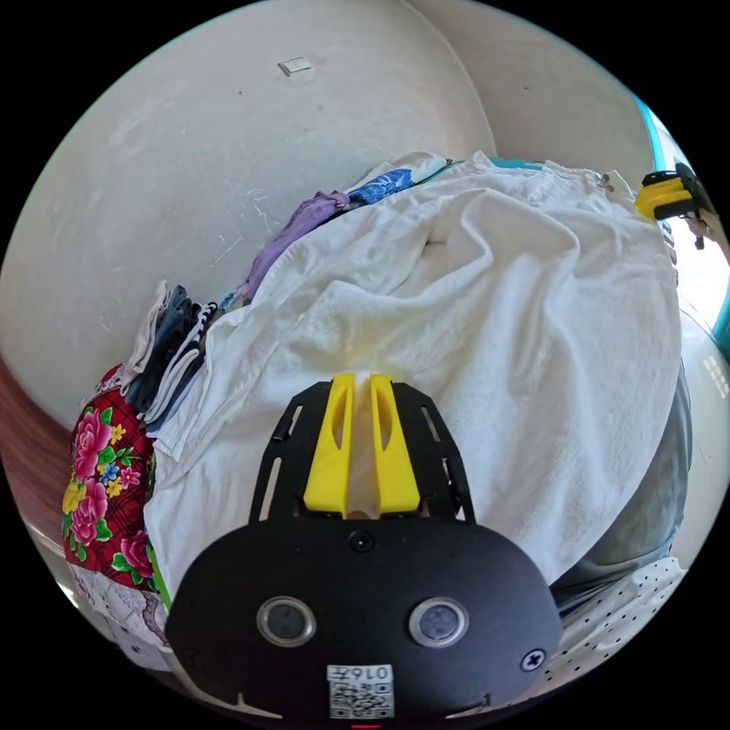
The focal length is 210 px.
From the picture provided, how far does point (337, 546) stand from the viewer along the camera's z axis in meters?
0.045

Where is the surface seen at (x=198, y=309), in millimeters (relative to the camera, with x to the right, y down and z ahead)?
(-679, -252, 661)

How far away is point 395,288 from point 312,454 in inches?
10.20

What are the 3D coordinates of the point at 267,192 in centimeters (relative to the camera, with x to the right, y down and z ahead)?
(-46.6, -81.6, 69.6)

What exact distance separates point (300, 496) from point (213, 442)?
1.115ft

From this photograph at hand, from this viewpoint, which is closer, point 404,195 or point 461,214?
point 461,214

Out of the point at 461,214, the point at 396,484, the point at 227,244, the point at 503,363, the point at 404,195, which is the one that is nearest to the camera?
the point at 396,484

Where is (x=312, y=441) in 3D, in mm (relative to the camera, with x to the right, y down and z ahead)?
(-23, 27, 80)

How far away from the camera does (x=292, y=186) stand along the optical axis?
73.1cm

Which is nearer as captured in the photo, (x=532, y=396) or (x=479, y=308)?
(x=532, y=396)

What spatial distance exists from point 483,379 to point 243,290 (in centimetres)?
105.5

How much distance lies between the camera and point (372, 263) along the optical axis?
0.265 m

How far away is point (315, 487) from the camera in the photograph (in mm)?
65

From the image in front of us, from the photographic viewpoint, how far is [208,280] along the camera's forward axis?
0.795 meters

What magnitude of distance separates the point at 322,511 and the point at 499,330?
0.181 meters

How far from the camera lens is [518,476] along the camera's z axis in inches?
4.76

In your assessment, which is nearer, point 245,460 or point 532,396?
point 532,396

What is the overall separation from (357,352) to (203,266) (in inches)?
41.07

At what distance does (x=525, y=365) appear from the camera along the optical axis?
0.146 metres

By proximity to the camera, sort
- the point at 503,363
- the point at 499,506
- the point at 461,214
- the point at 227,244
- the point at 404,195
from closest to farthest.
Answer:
the point at 499,506, the point at 503,363, the point at 461,214, the point at 404,195, the point at 227,244

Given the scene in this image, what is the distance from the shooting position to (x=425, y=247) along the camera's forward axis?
11.13 inches

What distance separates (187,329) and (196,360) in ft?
0.355

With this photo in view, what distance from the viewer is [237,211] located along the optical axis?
68.2cm
